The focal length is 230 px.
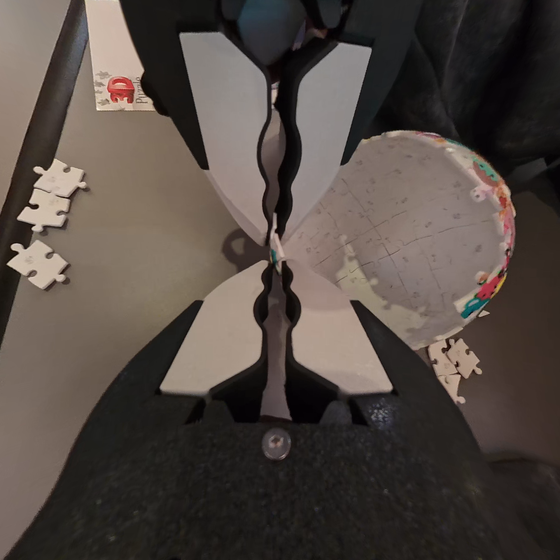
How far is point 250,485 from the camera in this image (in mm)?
43

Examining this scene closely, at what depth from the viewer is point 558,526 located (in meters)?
0.16

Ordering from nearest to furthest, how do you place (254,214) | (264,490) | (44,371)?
(264,490)
(254,214)
(44,371)

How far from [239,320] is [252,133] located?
0.235ft

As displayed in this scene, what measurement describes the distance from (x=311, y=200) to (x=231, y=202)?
4.0 centimetres

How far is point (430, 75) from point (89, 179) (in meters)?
0.30

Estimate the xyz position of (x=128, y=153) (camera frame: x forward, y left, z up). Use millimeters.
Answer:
(210, 135, 113)

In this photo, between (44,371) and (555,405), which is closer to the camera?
(44,371)

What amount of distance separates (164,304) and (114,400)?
131 mm

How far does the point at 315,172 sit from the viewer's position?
0.11 meters

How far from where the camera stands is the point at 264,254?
211 millimetres

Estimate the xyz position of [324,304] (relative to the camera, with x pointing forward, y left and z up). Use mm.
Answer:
(93, -18, -10)

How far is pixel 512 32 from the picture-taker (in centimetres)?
20.8

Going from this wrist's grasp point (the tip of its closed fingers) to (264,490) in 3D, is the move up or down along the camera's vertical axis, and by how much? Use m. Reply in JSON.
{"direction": "down", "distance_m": 0.048}

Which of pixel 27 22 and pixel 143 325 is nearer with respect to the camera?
pixel 143 325

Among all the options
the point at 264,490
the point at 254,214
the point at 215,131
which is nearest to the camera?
the point at 264,490

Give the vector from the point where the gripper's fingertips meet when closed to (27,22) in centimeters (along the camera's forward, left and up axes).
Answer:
(8.1, 23.9, 23.6)

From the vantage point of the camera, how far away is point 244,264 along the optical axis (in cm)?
20.5

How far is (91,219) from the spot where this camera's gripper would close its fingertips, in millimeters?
161

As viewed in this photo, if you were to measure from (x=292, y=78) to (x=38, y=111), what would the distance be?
0.838 feet

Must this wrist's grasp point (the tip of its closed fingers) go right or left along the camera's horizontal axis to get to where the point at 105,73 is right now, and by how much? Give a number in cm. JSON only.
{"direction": "left", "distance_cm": 16.7}

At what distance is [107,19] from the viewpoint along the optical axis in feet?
0.80

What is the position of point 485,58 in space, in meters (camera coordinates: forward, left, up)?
(0.224, -0.196, 0.212)

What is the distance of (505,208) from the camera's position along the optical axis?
0.304 ft

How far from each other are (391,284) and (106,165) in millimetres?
248

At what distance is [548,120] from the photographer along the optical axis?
0.23 metres
